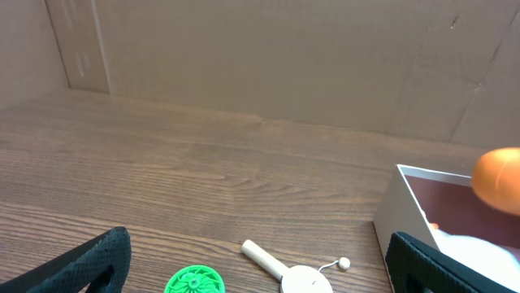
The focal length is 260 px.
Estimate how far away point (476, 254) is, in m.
0.232
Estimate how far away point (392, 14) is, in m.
0.491
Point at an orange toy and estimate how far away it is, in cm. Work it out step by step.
Pixel: (496, 181)
Endpoints: (496, 150), (496, 207)
Size in the image = 207 - 150 = 57 px
True size ≈ 5.4 cm
Depth = focal length × true size / size in the image = 260 × 5.4 / 57 = 24.6 cm
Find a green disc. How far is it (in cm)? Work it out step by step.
Pixel: (197, 279)
Endpoints: (171, 279), (221, 279)
Size in the image = 221 - 171 = 50 px
True size ≈ 4.4 cm
Depth = focal length × true size / size in the image = 260 × 4.4 / 50 = 22.9 cm
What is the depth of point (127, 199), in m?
0.341
